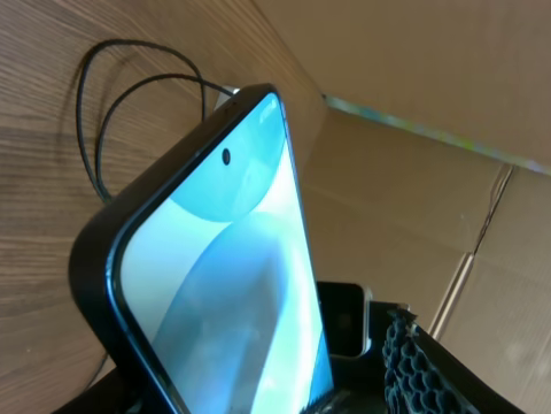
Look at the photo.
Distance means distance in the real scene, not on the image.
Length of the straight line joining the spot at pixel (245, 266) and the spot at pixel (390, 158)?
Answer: About 34.5 in, straight-line.
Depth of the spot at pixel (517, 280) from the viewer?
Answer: 31.4 in or so.
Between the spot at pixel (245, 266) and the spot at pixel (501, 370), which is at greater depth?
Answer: The spot at pixel (501, 370), by depth.
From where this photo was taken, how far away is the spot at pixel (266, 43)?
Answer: Looks like 24.1 in.
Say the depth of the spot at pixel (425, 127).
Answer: 33.0 in from the camera.
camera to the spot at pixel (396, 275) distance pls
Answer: I'd say 34.7 in.
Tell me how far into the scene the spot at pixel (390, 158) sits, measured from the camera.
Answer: Depth: 35.6 in.
